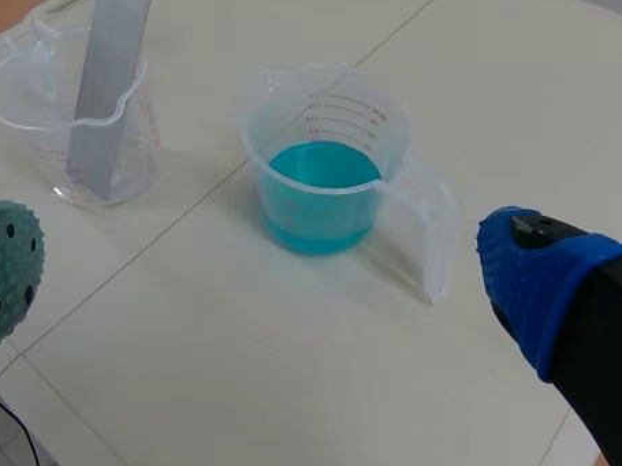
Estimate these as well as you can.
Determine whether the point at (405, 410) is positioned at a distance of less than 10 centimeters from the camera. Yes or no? No
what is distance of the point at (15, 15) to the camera 83.5 centimeters
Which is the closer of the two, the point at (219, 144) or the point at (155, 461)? The point at (155, 461)
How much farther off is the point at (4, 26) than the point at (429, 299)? 49.5 centimeters
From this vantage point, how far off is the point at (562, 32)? 45.8 centimeters
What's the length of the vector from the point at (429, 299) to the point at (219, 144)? 18.8 centimeters
